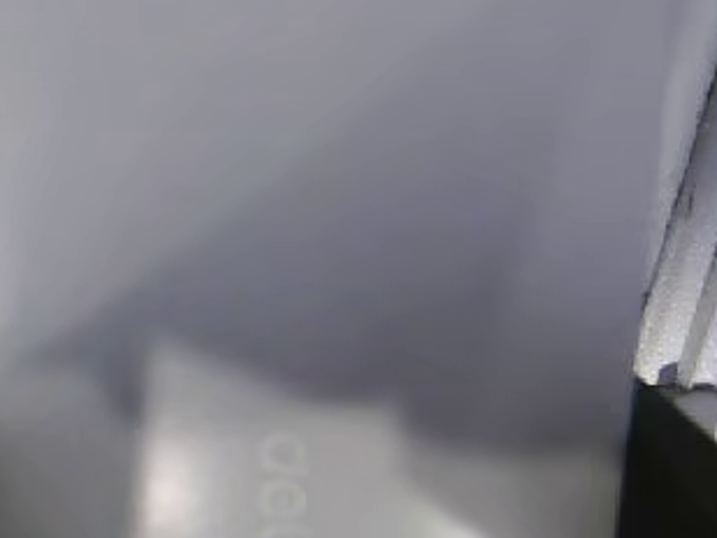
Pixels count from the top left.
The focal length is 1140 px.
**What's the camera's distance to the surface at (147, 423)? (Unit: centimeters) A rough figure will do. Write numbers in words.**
Ten centimetres

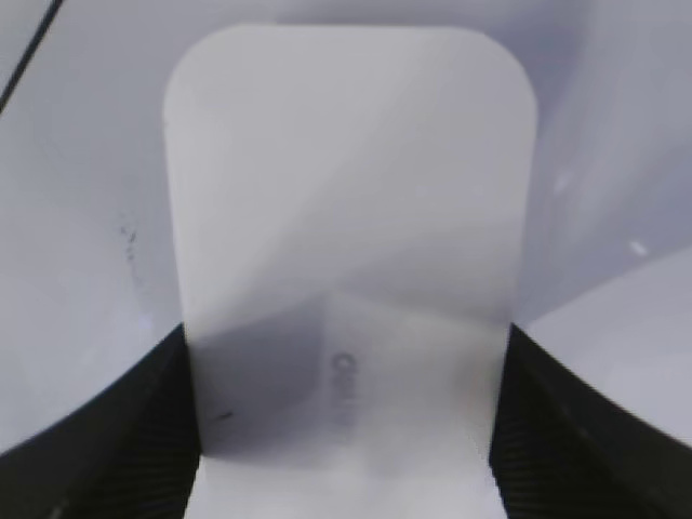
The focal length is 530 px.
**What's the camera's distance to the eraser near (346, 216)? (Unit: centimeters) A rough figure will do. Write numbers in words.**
Nine centimetres

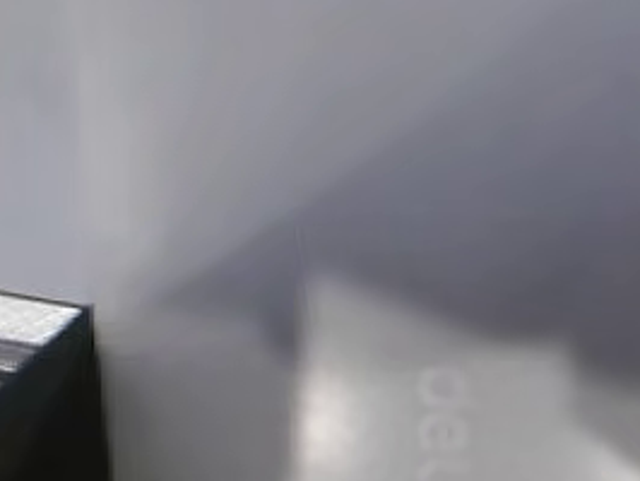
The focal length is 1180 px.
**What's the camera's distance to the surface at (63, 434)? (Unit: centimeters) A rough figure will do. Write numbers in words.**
Ten centimetres

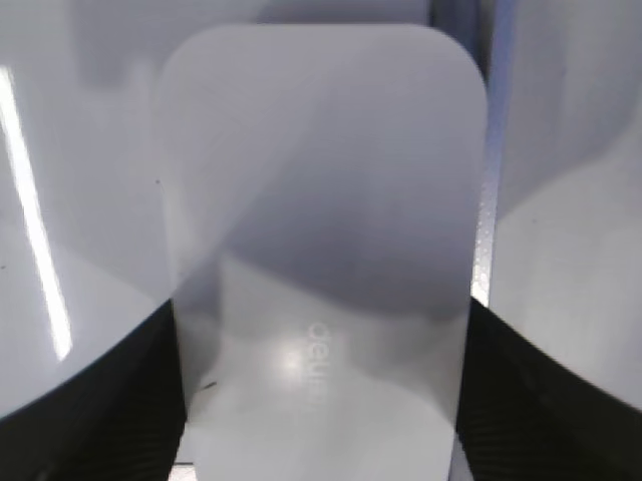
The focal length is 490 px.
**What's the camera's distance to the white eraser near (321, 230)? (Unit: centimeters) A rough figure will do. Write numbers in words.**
Nine centimetres

